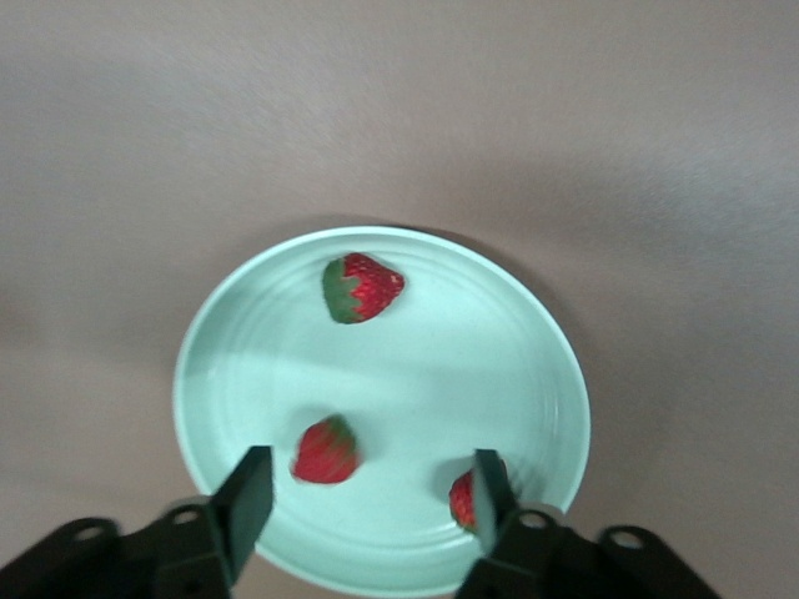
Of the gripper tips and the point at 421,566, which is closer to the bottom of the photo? the point at 421,566
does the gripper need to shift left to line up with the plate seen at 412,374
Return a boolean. false
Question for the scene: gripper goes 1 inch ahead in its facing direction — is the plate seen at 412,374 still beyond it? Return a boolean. true
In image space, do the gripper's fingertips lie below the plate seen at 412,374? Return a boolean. true
